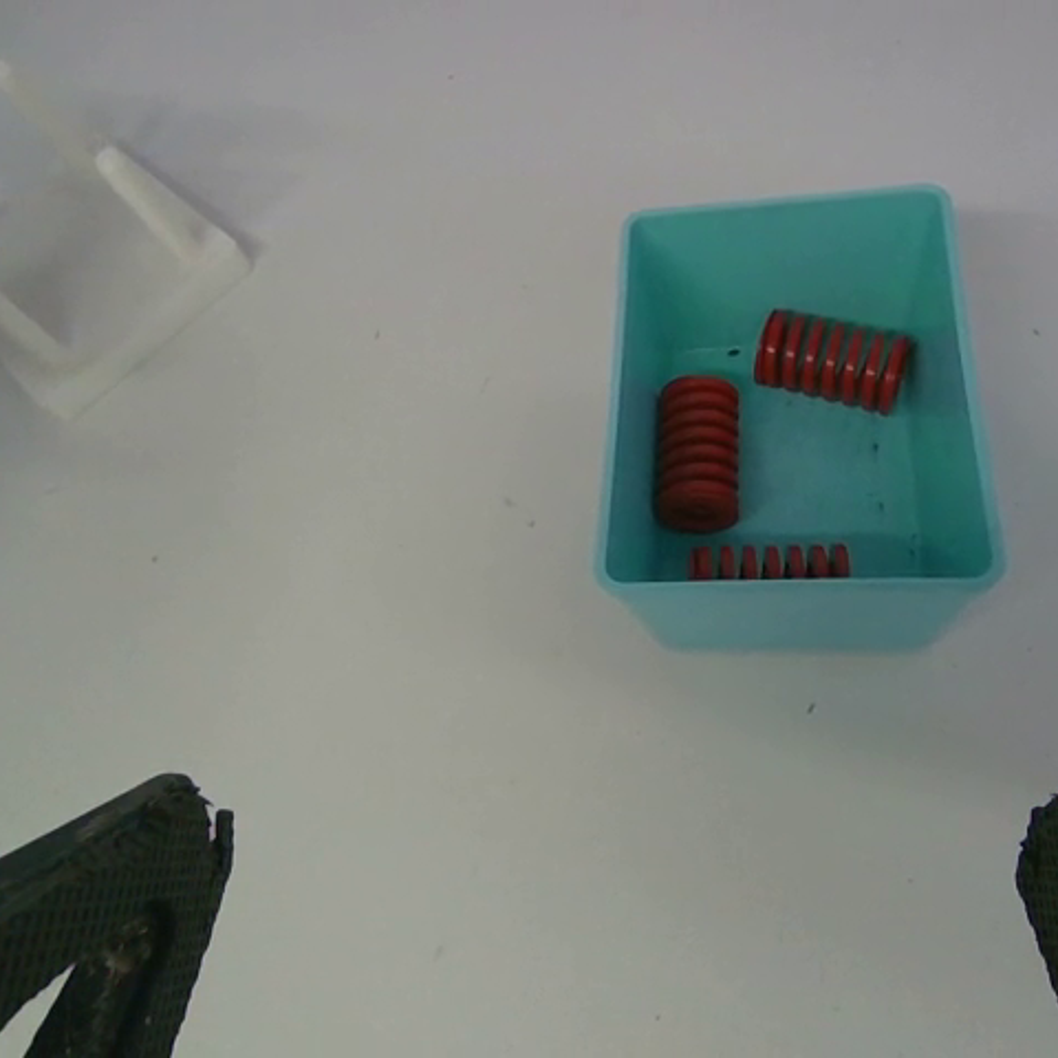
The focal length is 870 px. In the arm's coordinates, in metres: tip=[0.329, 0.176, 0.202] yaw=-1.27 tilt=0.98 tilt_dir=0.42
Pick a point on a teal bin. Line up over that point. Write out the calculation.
Teal bin: pixel (807, 600)
Going straight down, the gripper lands at: (726, 943)
Offset right in the image ≈ 0.033 m
Offset up in the image ≈ 0.083 m
Image right, in the arm's axes = (cos(yaw), sin(yaw)) = (cos(-1.27), sin(-1.27)) = (0.296, -0.955)
Image up, in the arm's axes = (-sin(yaw), cos(yaw)) = (0.955, 0.296)
Move = offset right * image right + offset up * image up = 0.033 * (0.296, -0.955) + 0.083 * (0.955, 0.296) = (0.089, -0.007) m
Target = tip + move = (0.329, 0.176) + (0.089, -0.007) = (0.418, 0.169) m
Distance to move = sqrt(0.089^2 + (-0.007)^2) = 0.089 m
Lined up already (within 0.02 m)? 0.089 >= 0.02, so no
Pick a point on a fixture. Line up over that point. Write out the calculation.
Fixture: pixel (144, 322)
Going straight down, the gripper lands at: (726, 943)
Offset right in the image ≈ -0.259 m
Offset up in the image ≈ 0.274 m
Image right, in the arm's axes = (cos(yaw), sin(yaw)) = (cos(-1.27), sin(-1.27)) = (0.296, -0.955)
Image up, in the arm's axes = (-sin(yaw), cos(yaw)) = (0.955, 0.296)
Move = offset right * image right + offset up * image up = -0.259 * (0.296, -0.955) + 0.274 * (0.955, 0.296) = (0.185, 0.328) m
Target = tip + move = (0.329, 0.176) + (0.185, 0.328) = (0.514, 0.504) m
Distance to move = sqrt(0.185^2 + 0.328^2) = 0.377 m
Lined up already (within 0.02 m)? 0.377 >= 0.02, so no
